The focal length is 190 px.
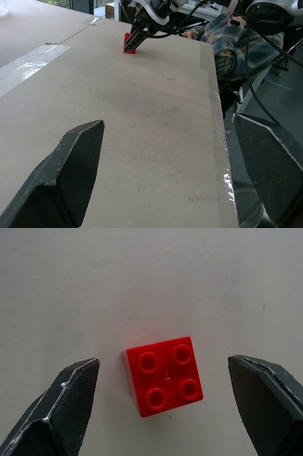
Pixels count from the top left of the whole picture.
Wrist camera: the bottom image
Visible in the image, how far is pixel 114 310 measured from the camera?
0.120m

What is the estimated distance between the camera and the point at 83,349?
0.112m

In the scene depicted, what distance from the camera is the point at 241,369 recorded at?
0.084m

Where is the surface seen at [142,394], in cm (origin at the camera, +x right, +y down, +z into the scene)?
(-0.4, 2.7, 9.6)

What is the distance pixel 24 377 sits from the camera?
10.4 centimetres

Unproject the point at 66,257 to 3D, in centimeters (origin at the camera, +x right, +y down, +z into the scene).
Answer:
(-5.1, -5.2, 11.5)

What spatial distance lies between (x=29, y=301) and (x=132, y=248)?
0.074 m

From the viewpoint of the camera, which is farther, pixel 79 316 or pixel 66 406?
pixel 79 316

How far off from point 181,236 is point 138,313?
0.233 feet

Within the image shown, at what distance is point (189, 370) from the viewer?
0.102 m

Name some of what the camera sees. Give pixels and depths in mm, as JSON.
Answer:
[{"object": "red cube", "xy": [164, 375], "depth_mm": 99}]

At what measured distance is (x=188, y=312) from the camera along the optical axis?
0.135 m

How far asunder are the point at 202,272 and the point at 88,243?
0.083m

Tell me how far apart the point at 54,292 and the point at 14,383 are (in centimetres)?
5.7

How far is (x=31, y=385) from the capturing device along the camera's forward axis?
104 millimetres

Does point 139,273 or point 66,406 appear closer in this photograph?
point 66,406

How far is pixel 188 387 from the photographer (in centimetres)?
10.2
